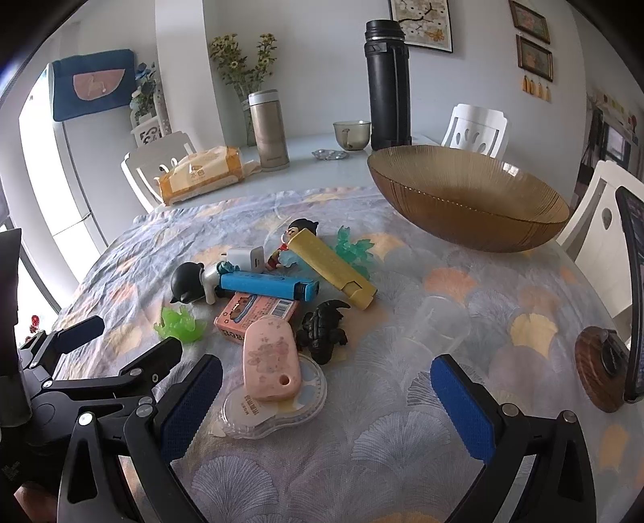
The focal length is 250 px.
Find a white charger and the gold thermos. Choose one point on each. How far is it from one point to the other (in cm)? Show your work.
White charger: at (246, 257), depth ~ 22.0 cm
Gold thermos: at (269, 130), depth ~ 46.2 cm
Offset in the image plane ~ 32.1 cm
Depth offset = 46.2 - 22.0 = 24.2 cm
Total distance = sqrt(offset in the image plane**2 + depth offset**2) = sqrt(32.1**2 + 24.2**2) = 40.2 cm
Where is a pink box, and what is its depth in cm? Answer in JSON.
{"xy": [255, 311], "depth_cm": 17.8}
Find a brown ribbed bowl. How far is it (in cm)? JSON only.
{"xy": [469, 201], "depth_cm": 32.0}
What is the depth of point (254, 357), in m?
0.14
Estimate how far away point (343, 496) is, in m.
0.10
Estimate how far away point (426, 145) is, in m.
0.33
